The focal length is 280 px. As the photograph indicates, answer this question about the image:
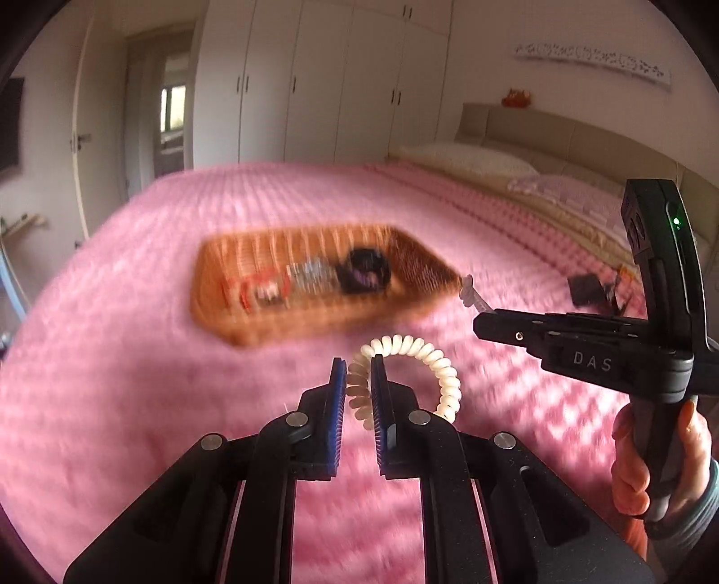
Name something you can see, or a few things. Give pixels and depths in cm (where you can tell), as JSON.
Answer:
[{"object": "cream spiral hair tie", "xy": [420, 364]}, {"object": "wicker basket", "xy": [215, 287], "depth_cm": 27.7}, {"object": "clip", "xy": [472, 294]}]

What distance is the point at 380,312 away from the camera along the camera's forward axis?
28.1 centimetres

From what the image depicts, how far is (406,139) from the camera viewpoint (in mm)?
2191

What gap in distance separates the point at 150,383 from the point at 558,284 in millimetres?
718

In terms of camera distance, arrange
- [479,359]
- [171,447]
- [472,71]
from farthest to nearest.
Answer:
[472,71]
[479,359]
[171,447]

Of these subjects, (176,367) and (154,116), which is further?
(154,116)

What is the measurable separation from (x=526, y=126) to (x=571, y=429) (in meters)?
1.77

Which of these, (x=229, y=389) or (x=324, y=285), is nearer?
(x=229, y=389)

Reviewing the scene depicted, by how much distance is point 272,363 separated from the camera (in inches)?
9.79

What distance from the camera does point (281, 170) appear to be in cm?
112.2

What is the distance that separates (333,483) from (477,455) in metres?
0.14

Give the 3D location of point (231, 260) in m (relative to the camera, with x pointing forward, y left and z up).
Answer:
(0.343, 0.173, 0.050)

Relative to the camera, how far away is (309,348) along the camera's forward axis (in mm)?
272

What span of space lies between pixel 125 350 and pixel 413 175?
1.31 m

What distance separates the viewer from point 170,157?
302.2 centimetres

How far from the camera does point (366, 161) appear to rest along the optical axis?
218.9 cm

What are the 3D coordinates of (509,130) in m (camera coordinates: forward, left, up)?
(1.348, -0.963, 1.068)

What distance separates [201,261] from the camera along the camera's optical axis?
10.60 inches
